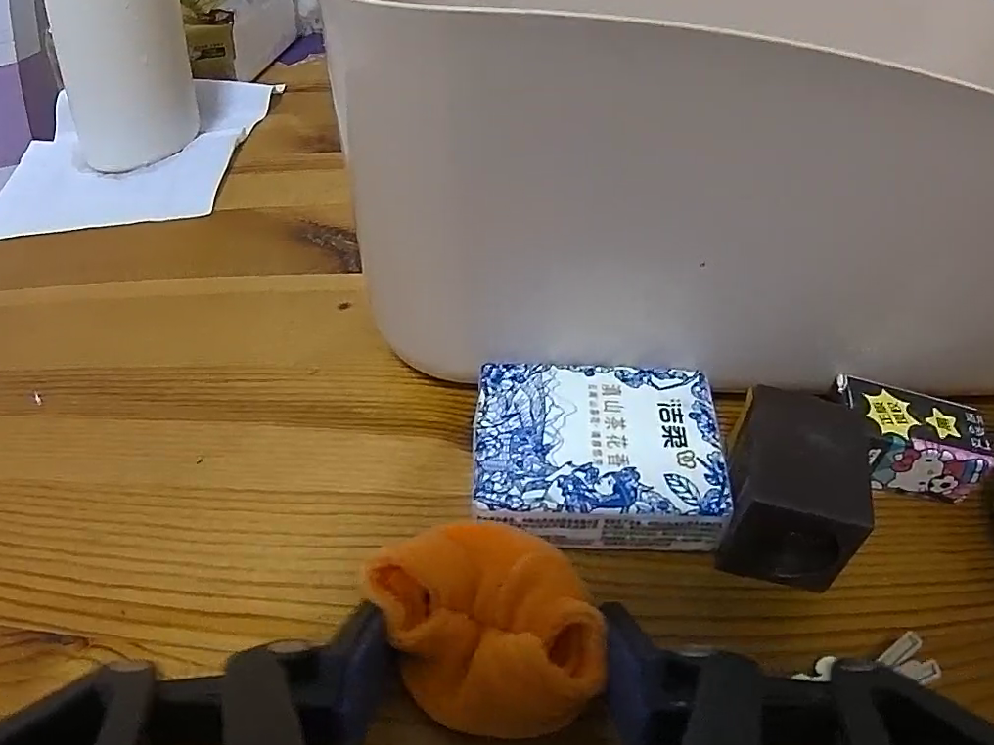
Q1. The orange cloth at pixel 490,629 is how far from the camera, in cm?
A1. around 13.9 cm

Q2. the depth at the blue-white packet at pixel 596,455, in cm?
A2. around 17.9 cm

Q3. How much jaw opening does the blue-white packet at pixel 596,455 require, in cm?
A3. around 6.4 cm

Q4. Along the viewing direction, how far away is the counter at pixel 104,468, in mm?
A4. around 196 mm

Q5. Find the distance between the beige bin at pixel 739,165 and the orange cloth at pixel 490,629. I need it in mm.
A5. around 111 mm

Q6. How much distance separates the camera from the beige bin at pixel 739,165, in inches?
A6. around 5.7 in

